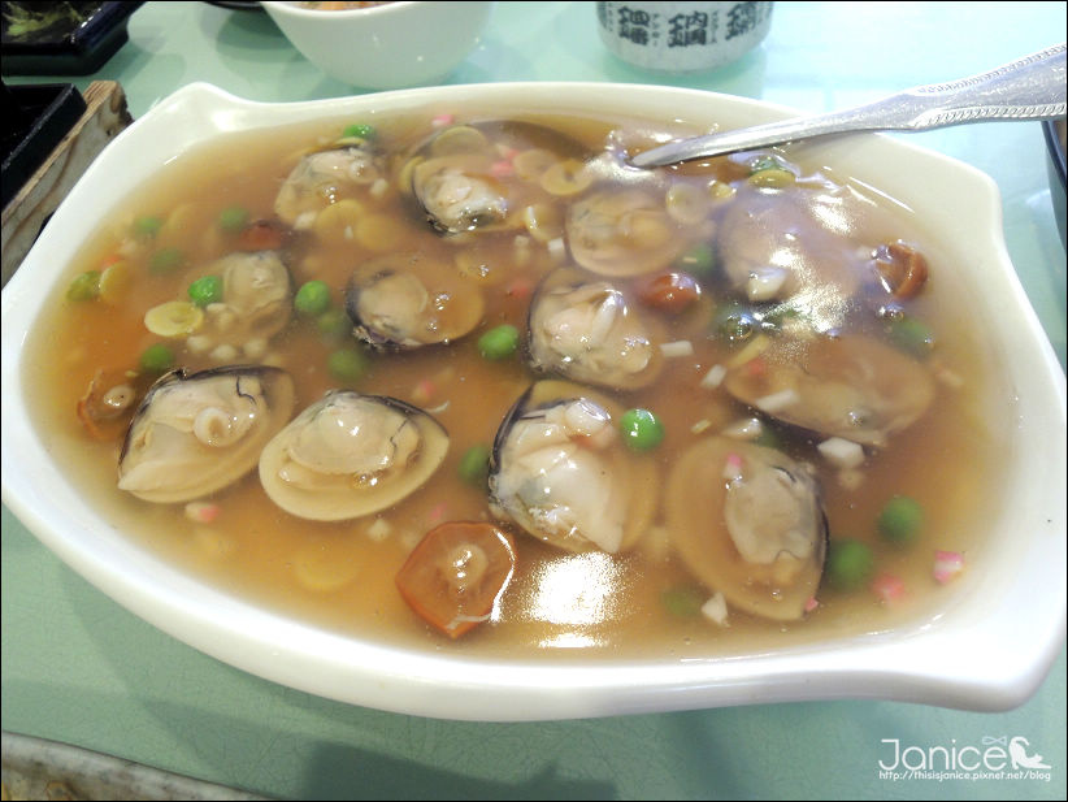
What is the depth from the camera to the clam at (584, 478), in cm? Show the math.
Edges: (574, 383), (574, 552)
Actual span across the line of sight ~ 3.8 cm
Span in pixels = 552 - 383 = 169 px
Focal length ~ 740 px
Depth = focal length * actual span / span in pixels = 740 * 3.8 / 169 = 16.6 cm
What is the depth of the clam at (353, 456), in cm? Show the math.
Edges: (259, 457), (445, 456)
Actual span across the line of sight ~ 4.4 cm
Span in pixels = sqrt((445 - 259)**2 + (457 - 456)**2) = 186 px
Depth = focal length * actual span / span in pixels = 740 * 4.4 / 186 = 17.5 cm
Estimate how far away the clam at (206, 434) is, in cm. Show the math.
Edges: (130, 423), (287, 423)
Actual span across the line of sight ~ 3.8 cm
Span in pixels = 287 - 130 = 157 px
Depth = focal length * actual span / span in pixels = 740 * 3.8 / 157 = 17.9 cm
